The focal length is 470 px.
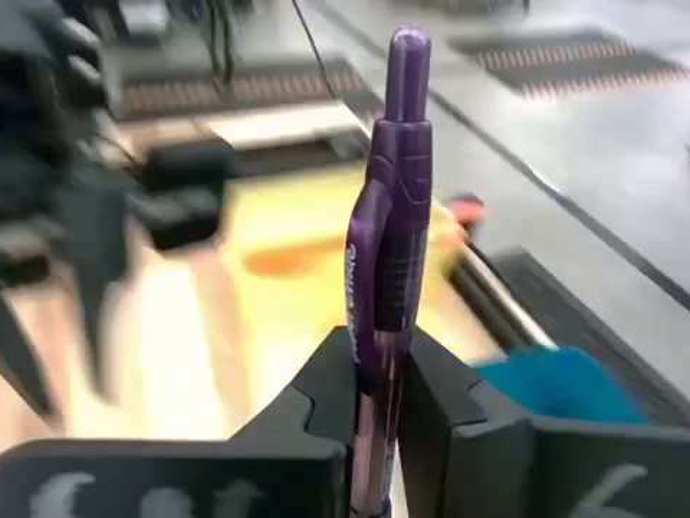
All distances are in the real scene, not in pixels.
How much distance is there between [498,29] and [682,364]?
132.85 inches

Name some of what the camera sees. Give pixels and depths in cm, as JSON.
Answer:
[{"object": "purple pen", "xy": [390, 216], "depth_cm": 7.8}]

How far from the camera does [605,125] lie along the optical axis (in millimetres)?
2680

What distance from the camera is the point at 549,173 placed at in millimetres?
2256

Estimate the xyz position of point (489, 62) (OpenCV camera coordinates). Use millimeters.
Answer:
(1008, -1381, 3356)

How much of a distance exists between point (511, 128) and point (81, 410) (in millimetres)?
2657

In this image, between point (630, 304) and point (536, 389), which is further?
point (630, 304)

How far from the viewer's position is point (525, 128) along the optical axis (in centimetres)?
260.6

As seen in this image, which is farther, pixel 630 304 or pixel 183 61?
pixel 183 61

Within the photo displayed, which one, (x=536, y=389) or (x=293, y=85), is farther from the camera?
(x=293, y=85)

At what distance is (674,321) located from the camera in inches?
61.71

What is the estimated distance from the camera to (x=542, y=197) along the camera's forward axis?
2.089m

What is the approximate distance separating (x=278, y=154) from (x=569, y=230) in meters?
1.669

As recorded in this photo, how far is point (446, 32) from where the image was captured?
151.44 inches

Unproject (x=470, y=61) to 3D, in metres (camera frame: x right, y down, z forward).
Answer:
(0.882, -1.401, 3.371)

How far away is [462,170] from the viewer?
2.226 m

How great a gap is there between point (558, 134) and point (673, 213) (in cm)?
74.5

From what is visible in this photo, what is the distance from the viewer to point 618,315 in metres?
1.564
